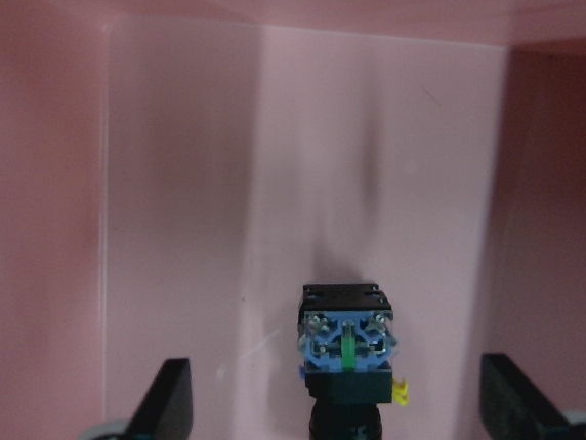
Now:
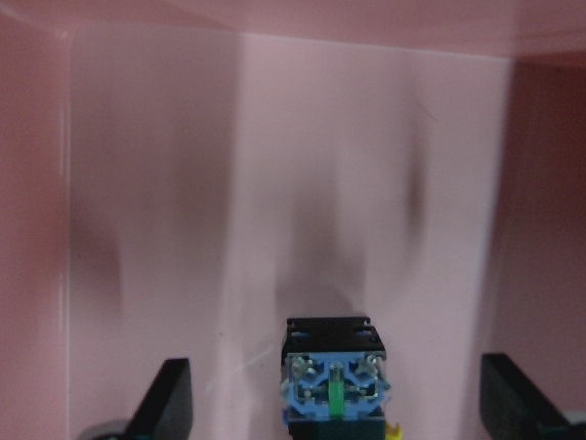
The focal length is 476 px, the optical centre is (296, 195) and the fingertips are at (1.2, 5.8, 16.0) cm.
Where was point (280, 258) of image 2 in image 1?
[297, 231]
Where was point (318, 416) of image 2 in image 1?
[332, 369]
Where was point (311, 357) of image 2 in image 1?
[326, 315]
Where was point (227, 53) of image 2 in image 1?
[249, 44]
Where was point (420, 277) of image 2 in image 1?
[424, 248]
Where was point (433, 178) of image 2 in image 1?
[436, 158]
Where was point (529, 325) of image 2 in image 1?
[526, 298]
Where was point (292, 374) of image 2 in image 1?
[308, 331]
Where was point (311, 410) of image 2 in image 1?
[326, 363]
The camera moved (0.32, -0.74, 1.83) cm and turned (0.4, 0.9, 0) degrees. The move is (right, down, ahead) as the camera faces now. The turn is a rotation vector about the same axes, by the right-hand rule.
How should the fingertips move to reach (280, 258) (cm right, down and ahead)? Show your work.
Same point in image 1: (297, 231)
Lens distortion: small
With the camera's turn undone = (297, 231) rotated by (-0.4, -0.9, 0) degrees = (290, 234)
Parallax in y = 234 - 258 = -24 px
Pixels from centre = 234 - 195 = 39 px
Depth = (focal length * move down - pixels from centre * move ahead) / parallax = (476 * (-0.74) - 39 * 1.83) / (-24) = (-352.24 - 71.37) / (-24) = -423.61 / (-24) = 17.7 cm
Right of the camera = (x - centre x) * depth / focal length = (280 - 296) * 17.7 / 476 = -0.6 cm
Down from the camera = (y - centre y) * depth / focal length = (258 - 195) * 17.7 / 476 = 2.3 cm
From the fingertips = (right, down, depth) - fingertips = (-0.6, 2.3, 17.7) - (1.2, 5.8, 16.0) = (-1.8, -3.5, 1.7) cm
Would the fingertips close on that exact spot? no
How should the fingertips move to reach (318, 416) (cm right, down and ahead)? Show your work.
Same point in image 1: (332, 369)
Lens distortion: small
With the camera's turn undone = (332, 369) rotated by (-0.4, -0.9, 0) degrees = (325, 373)
Parallax in y = 373 - 416 = -43 px
Pixels from centre = 373 - 195 = 178 px
Depth = (focal length * move down - pixels from centre * move ahead) / parallax = (476 * (-0.74) - 178 * 1.83) / (-43) = (-352.24 - 325.74) / (-43) = -677.98 / (-43) = 15.8 cm
Right of the camera = (x - centre x) * depth / focal length = (318 - 296) * 15.8 / 476 = 0.7 cm
Down from the camera = (y - centre y) * depth / focal length = (416 - 195) * 15.8 / 476 = 7.3 cm
From the fingertips = (right, down, depth) - fingertips = (0.7, 7.3, 15.8) - (1.2, 5.8, 16.0) = (-0.5, 1.5, -0.2) cm
Would the fingertips close on that exact spot? maybe
